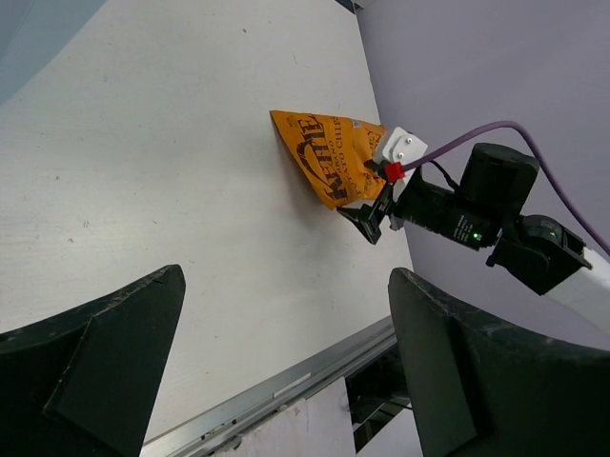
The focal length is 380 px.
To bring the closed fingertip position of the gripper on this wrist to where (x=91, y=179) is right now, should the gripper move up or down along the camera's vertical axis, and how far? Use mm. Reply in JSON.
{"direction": "up", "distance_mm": 65}

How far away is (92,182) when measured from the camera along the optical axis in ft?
1.125

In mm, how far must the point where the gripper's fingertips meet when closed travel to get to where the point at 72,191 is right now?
269

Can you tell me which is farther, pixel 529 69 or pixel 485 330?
pixel 529 69

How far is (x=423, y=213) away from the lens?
449 millimetres

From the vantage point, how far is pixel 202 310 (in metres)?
0.405

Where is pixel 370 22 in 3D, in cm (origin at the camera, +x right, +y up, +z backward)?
(17.4, 50.5, -89.2)

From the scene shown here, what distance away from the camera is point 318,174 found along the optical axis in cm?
54.6

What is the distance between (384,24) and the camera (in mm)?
870

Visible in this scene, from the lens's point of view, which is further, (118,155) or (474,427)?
(118,155)

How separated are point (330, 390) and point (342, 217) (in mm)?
277

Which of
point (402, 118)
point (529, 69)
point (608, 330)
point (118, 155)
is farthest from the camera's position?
point (402, 118)

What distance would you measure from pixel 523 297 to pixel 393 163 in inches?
20.75

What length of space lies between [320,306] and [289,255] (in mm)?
95

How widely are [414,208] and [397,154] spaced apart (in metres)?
0.081

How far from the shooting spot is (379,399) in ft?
1.983

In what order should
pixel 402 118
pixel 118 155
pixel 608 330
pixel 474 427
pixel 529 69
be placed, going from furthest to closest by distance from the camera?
pixel 402 118 → pixel 529 69 → pixel 608 330 → pixel 118 155 → pixel 474 427

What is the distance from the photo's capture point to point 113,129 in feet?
1.207

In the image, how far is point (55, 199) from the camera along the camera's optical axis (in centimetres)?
31.7

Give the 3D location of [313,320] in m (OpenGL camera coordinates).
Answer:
(0.022, -0.127, -0.537)

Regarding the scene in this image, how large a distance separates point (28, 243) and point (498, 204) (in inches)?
17.51

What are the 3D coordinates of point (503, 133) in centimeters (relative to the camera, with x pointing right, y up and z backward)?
(40.7, 19.5, -73.4)

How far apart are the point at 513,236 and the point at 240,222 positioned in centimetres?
30.9

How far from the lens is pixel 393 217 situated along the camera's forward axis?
48.1 centimetres

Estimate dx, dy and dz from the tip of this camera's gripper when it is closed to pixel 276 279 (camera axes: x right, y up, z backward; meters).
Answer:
(-0.022, -0.046, -0.349)

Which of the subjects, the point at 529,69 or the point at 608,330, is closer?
the point at 608,330

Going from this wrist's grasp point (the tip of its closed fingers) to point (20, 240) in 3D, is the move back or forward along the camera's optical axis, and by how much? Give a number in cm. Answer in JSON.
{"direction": "forward", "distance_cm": 14.3}
